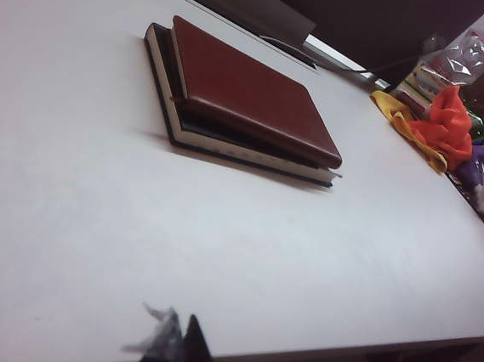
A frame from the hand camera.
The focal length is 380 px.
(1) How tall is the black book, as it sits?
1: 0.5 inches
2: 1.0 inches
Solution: 2
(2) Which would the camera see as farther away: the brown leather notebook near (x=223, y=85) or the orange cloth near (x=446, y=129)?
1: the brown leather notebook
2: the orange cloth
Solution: 2
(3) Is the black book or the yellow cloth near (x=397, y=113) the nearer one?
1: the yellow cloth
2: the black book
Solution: 2
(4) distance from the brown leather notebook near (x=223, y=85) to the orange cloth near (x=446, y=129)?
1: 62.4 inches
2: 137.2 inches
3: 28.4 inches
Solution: 3
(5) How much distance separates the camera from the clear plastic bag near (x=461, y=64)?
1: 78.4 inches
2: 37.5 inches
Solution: 2
